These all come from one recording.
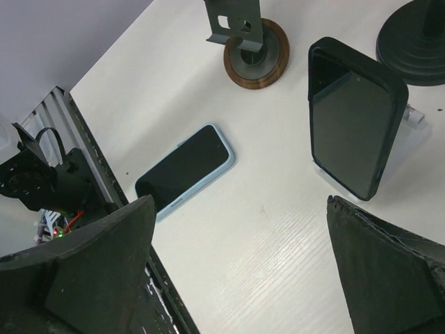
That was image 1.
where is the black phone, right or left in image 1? right
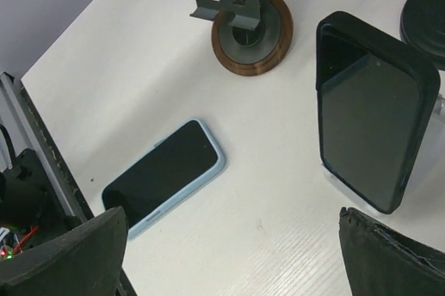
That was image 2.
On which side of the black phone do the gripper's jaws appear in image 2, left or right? left
